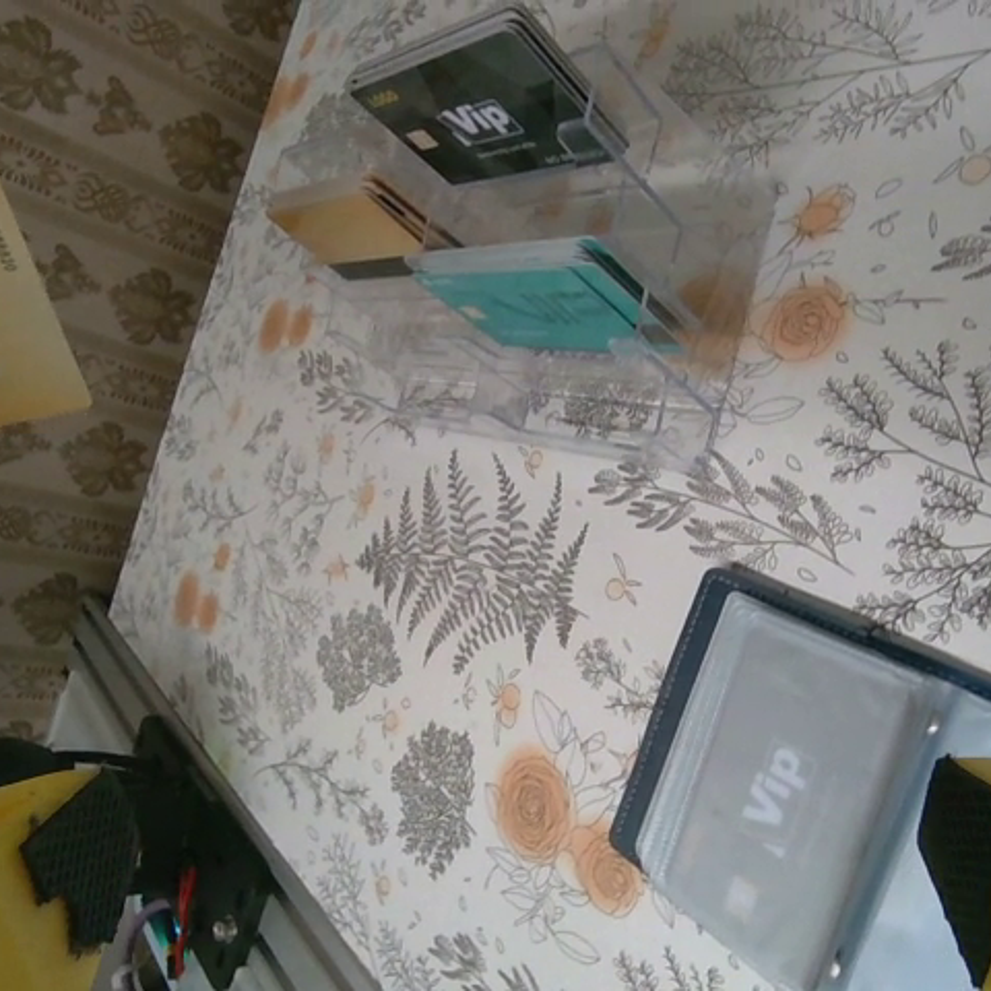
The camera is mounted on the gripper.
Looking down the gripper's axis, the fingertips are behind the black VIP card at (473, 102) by 8 inches.
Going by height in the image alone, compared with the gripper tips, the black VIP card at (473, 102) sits higher.
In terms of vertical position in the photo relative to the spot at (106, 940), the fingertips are further up.
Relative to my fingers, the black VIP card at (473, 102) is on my left.
